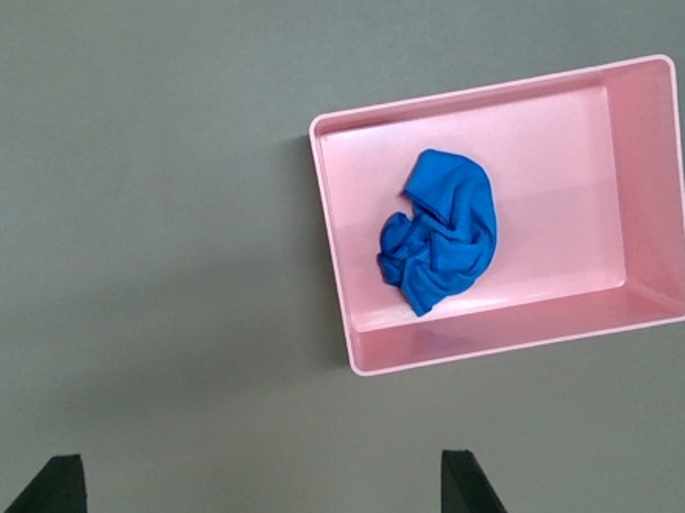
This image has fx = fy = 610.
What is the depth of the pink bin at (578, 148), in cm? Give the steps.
True span ≈ 33.5 cm
Edges: (331, 247), (683, 185)
Span in pixels = √((683 - 331)² + (247 - 185)²) = 357 px
Depth = focal length × true span / span in pixels = 610 × 33.5 / 357 = 57.2 cm
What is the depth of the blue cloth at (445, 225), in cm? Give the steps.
True span ≈ 15.6 cm
Edges: (408, 301), (476, 165)
Span in pixels = √((476 - 408)² + (301 - 165)²) = 152 px
Depth = focal length × true span / span in pixels = 610 × 15.6 / 152 = 62.6 cm
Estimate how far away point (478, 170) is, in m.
0.616
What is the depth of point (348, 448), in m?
0.674
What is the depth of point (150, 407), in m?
0.668
